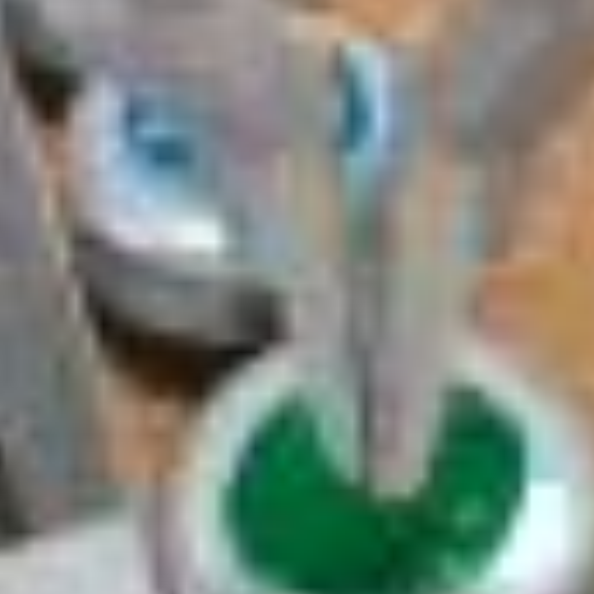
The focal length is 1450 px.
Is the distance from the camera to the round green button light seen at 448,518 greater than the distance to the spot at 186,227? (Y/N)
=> N
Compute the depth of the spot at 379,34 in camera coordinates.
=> 13.4 inches
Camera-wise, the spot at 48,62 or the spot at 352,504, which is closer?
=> The spot at 352,504
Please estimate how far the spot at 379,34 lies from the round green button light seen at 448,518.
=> 6.5 inches
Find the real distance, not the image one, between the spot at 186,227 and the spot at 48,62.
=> 3.3 inches
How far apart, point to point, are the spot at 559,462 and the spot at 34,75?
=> 6.6 inches
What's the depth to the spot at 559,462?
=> 8.3 inches
